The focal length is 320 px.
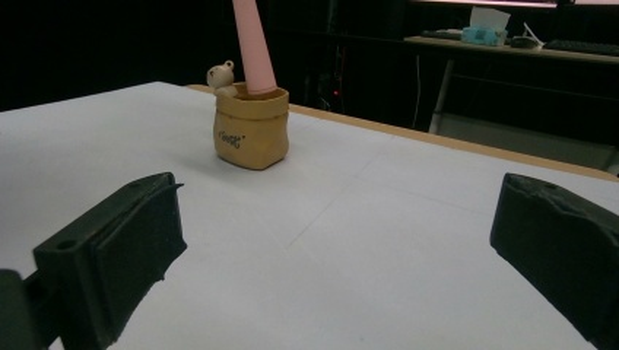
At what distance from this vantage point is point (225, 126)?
0.33 m

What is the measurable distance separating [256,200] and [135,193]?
8.58 inches

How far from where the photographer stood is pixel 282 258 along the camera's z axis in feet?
0.74

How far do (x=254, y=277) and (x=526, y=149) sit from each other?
1667 millimetres

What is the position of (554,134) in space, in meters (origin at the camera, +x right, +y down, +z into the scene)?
(1.103, -0.180, 1.416)

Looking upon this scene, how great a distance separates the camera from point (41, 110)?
0.47 m

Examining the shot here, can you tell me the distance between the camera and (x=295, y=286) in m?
0.20

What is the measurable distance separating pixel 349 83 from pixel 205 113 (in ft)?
5.06

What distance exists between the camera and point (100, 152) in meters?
0.36

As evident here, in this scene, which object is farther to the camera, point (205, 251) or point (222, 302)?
point (205, 251)

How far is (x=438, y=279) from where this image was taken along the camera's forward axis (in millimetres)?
217

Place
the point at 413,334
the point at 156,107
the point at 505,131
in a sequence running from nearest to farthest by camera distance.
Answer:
the point at 413,334
the point at 156,107
the point at 505,131

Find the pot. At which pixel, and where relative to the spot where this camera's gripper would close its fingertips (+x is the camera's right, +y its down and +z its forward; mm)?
(251, 131), offset (-66, -49, 206)

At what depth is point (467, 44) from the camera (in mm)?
1118

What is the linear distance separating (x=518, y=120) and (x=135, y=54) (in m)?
1.65

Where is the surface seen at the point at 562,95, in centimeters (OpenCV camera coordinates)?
(109.7, -34.3, 136.0)

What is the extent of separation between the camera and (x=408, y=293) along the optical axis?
0.20 meters

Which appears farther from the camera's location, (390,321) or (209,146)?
(209,146)
